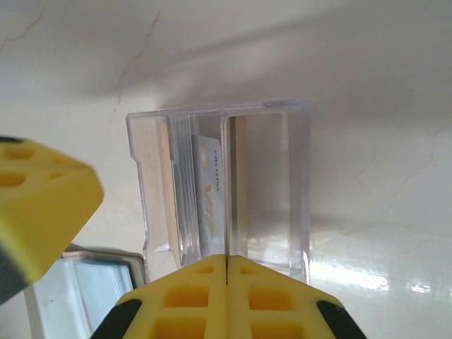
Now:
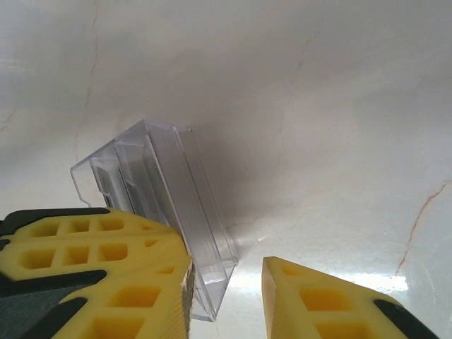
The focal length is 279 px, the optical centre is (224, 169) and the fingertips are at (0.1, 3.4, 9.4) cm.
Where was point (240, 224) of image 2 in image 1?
[330, 231]
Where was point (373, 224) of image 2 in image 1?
out of view
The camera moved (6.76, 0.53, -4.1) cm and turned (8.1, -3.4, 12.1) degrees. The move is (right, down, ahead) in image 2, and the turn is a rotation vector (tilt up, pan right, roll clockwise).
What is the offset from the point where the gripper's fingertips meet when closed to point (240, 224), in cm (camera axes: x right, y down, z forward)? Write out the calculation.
Match in image 1: (330, 231)
Lens distortion: small
With the camera's turn undone = (330, 231) rotated by (-8.1, 3.4, -12.1) degrees = (370, 249)
Shift in x = 370 - 240 = 130 px
Pixels from centre = 370 - 224 = 146 px
Depth = (focal length × move right - pixels from centre × move ahead) / shift = (279 × 6.76 - 146 × (-4.1)) / 130 = (1886.04 - (-598.6)) / 130 = 2484.64 / 130 = 19.1 cm
Right of the camera = (x - centre x) × depth / focal length = (240 - 224) × 19.1 / 279 = 1.1 cm
Down from the camera = (y - centre y) × depth / focal length = (224 - 169) × 19.1 / 279 = 3.8 cm
Offset = (right, down, depth) - fingertips = (1.1, 3.8, 19.1) - (0.1, 3.4, 9.4) = (1.0, 0.4, 9.7) cm
Would closing now pinch that exact spot? no
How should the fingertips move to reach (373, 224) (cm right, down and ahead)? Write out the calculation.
Match in image 1: out of view, so can't triangulate
Depth ≈ 15.0 cm
Right of the camera = (x - centre x) × depth / focal length = (373 - 224) × 15.0 / 279 = 8.0 cm
Down from the camera = (y - centre y) × depth / focal length = (224 - 169) × 15.0 / 279 = 3.0 cm
Offset = (right, down, depth) - fingertips = (8.0, 3.0, 15.0) - (0.1, 3.4, 9.4) = (7.9, -0.4, 5.6) cm
Would closing now pinch that exact spot? no
